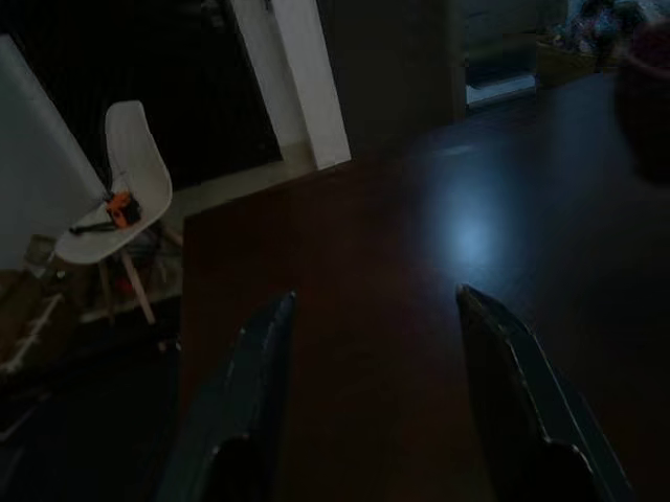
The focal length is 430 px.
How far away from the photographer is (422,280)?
0.37 m

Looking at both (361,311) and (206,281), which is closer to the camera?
(361,311)

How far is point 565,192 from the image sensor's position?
42.4cm

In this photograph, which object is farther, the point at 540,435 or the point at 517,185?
the point at 517,185

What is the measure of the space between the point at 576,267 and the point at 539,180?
0.452 ft

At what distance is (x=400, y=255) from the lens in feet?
1.33

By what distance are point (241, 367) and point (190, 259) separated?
17.94 inches

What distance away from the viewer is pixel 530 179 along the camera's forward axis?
1.504ft

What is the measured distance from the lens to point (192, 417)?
7.0cm

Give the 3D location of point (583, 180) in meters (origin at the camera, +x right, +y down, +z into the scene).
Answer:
(0.241, -0.072, 0.432)

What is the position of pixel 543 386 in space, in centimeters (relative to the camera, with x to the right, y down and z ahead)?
(3.4, 2.3, 7.3)

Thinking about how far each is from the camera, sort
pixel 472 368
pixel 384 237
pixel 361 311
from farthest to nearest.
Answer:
pixel 384 237 > pixel 361 311 > pixel 472 368

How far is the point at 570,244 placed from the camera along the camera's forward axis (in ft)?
1.21

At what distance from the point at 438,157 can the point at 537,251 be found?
21.9cm

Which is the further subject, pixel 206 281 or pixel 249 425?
pixel 206 281

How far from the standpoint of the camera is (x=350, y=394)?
288mm

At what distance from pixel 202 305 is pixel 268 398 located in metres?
0.37

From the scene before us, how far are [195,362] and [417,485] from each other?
0.21 m

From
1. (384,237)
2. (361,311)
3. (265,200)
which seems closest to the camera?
(361,311)

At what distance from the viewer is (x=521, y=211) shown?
418 millimetres

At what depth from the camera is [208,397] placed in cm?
7.3

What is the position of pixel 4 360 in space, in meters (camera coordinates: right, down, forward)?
(-0.991, 0.316, 1.250)

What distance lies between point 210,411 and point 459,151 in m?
0.53
